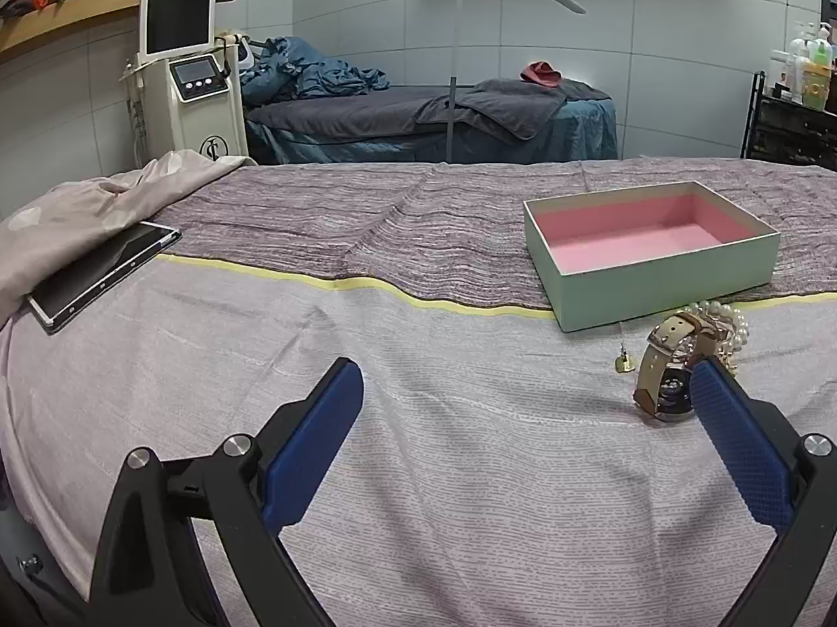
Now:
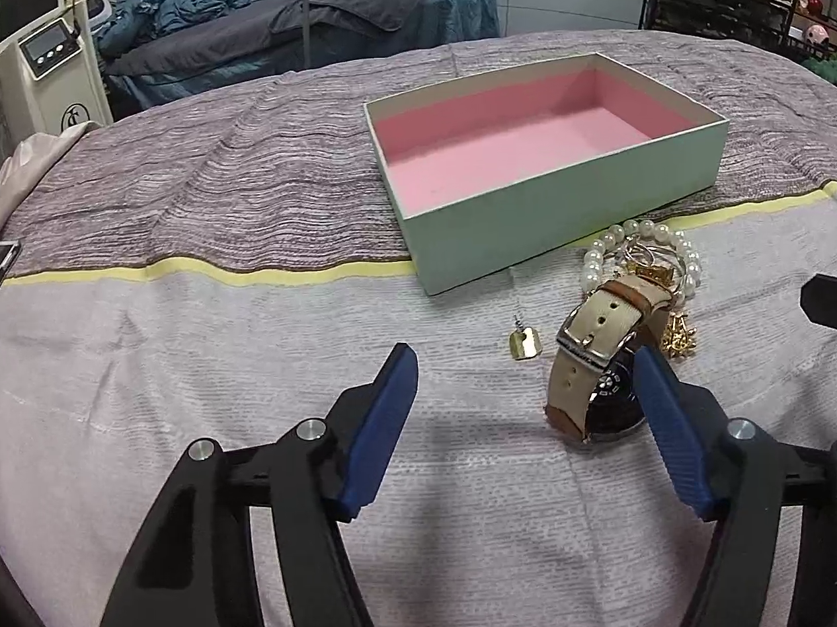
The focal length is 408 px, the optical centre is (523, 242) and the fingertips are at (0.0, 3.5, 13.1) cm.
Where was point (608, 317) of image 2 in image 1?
[677, 327]
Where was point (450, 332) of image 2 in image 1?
[577, 352]
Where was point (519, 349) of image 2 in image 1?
[621, 366]
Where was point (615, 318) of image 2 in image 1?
[681, 328]
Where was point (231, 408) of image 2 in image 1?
[419, 371]
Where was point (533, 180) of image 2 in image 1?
[639, 264]
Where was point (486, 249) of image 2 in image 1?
[606, 307]
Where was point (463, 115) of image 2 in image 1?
[593, 220]
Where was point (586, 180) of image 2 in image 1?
[674, 268]
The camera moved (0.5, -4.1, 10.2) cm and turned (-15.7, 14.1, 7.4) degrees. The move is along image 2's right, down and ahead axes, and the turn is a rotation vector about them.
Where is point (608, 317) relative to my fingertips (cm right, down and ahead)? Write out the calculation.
Same point in image 1: (677, 327)
Lens distortion: too large to triangulate
Estimated depth ~ 11.3 cm
Right of the camera = (x - centre x) * depth / focal length = (608 - 523) * 11.3 / 408 = 2.4 cm
Down from the camera = (y - centre y) * depth / focal length = (317 - 242) * 11.3 / 408 = 2.1 cm
From the fingertips = (right, down, depth) - fingertips = (2.4, 2.1, 11.3) - (0.0, 3.5, 13.1) = (2.4, -1.4, -1.8) cm
Would closing now pinch that exact spot? maybe
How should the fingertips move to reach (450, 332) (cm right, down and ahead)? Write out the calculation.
Same point in image 1: (577, 352)
Lens distortion: small
Corrected for the turn = (577, 352) rotated by (15.7, -14.1, -7.4) degrees = (482, 236)
Shift in y = 236 - 332 = -96 px
Pixels from centre = 236 - 242 = -6 px
Depth = (focal length * move down - pixels from centre * move ahead) / shift = (408 * (-4.1) - (-6) * 10.2) / (-96) = (-1672.8 - (-61.2)) / (-96) = -1611.6 / (-96) = 16.8 cm
Right of the camera = (x - centre x) * depth / focal length = (450 - 523) * 16.8 / 408 = -3.0 cm
Down from the camera = (y - centre y) * depth / focal length = (332 - 242) * 16.8 / 408 = 3.7 cm
From the fingertips = (right, down, depth) - fingertips = (-3.0, 3.7, 16.8) - (0.0, 3.5, 13.1) = (-3.0, 0.2, 3.7) cm
Would closing now pinch that exact spot? no
